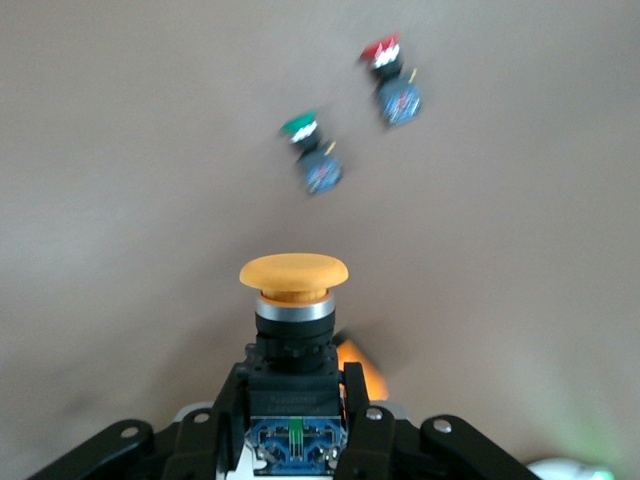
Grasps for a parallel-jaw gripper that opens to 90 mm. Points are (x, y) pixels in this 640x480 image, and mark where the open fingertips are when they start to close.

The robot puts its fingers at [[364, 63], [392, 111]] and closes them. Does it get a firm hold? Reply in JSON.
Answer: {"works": false, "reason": "too_narrow"}

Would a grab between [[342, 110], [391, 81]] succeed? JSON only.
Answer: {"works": false, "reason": "finger_hits_object"}

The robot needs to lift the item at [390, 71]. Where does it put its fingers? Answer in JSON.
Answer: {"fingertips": [[365, 93], [419, 69]]}

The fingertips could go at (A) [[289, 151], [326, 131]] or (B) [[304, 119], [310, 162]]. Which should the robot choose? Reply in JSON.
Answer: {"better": "A", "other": "too_narrow"}

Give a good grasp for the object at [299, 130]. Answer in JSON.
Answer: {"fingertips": [[289, 164], [337, 139]]}

